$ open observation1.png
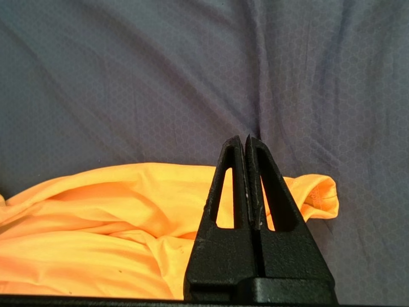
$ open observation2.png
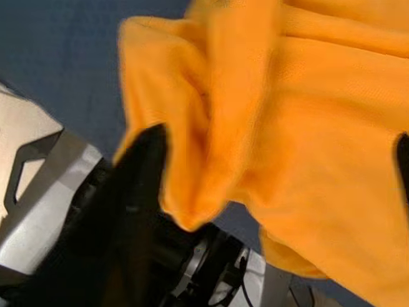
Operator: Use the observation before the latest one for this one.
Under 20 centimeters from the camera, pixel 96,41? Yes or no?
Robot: no
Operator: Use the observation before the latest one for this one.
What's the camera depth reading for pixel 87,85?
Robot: approximately 33.6 centimeters
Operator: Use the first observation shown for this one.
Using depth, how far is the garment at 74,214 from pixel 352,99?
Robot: approximately 30.4 centimeters
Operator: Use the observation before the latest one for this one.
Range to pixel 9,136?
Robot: approximately 36.6 centimeters
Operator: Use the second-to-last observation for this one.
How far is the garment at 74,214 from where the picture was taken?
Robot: approximately 29.7 centimeters
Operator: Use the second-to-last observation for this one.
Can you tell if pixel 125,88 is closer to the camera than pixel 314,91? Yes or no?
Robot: no
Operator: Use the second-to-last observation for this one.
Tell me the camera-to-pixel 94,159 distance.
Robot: approximately 33.2 centimeters
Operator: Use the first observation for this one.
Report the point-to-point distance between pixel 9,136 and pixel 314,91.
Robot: approximately 37.4 centimeters
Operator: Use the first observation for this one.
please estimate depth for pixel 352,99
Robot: approximately 25.2 centimeters
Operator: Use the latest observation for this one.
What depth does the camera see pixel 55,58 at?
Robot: approximately 27.8 centimeters
